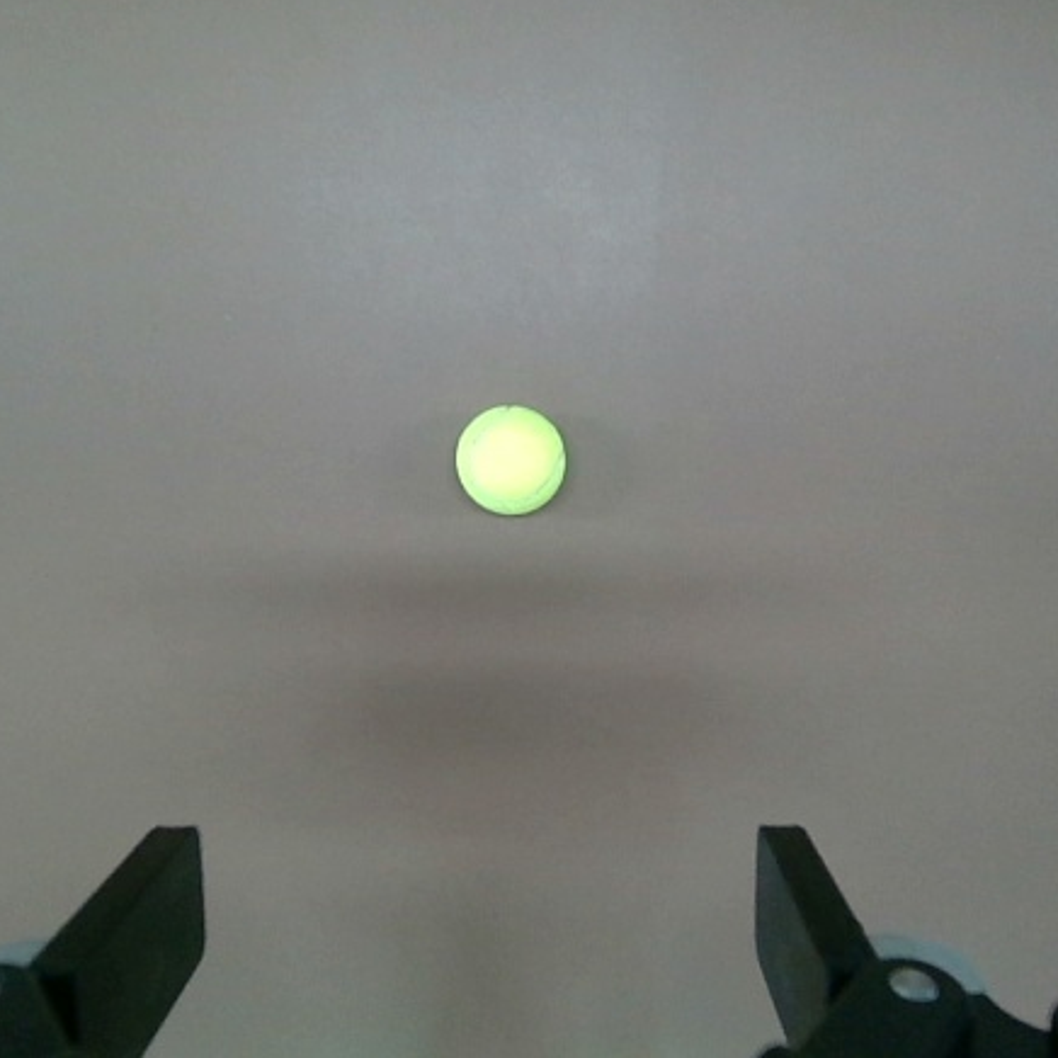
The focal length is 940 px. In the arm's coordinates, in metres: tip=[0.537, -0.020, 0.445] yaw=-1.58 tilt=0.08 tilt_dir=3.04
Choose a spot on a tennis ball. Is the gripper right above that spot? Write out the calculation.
Tennis ball: at (508, 459)
Where the gripper would land: (529, 477)
Error right in the image ~ -0.011 m
Error up in the image ~ 0.011 m
Image right, in the arm's axes = (cos(yaw), sin(yaw)) = (cos(-1.58), sin(-1.58)) = (-0.009, -1.000)
Image up, in the arm's axes = (-sin(yaw), cos(yaw)) = (1.000, -0.009)
Move = error right * image right + error up * image up = -0.011 * (-0.009, -1.000) + 0.011 * (1.000, -0.009) = (0.011, 0.011) m
Target = tip + move = (0.537, -0.020) + (0.011, 0.011) = (0.548, -0.009) m
Length of the move = sqrt(0.011**2 + 0.011**2) = 0.016 m
Lined up (within 0.02 m)? 0.016 < 0.02, so yes
